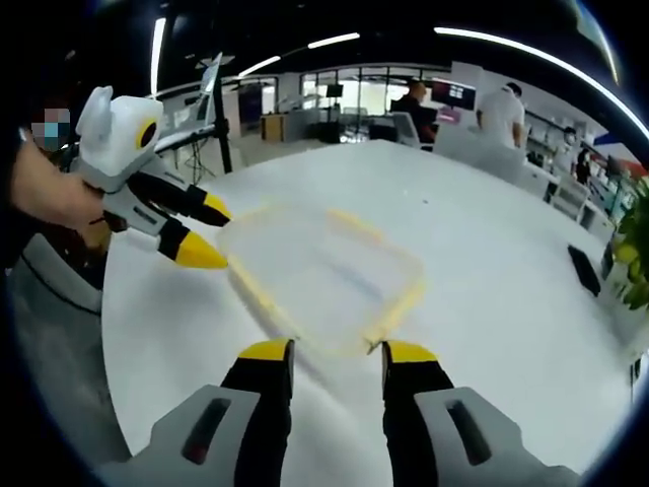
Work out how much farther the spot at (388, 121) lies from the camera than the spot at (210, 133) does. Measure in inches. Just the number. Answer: 130.9
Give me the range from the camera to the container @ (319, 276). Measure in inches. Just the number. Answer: 8.9
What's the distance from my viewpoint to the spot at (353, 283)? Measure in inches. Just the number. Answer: 8.4
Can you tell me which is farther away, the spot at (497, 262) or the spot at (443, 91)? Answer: spot at (443, 91)
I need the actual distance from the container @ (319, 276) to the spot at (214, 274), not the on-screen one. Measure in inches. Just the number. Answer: 5.3
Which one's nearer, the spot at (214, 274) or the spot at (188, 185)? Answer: spot at (188, 185)
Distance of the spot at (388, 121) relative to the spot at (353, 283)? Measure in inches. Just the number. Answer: 183.2
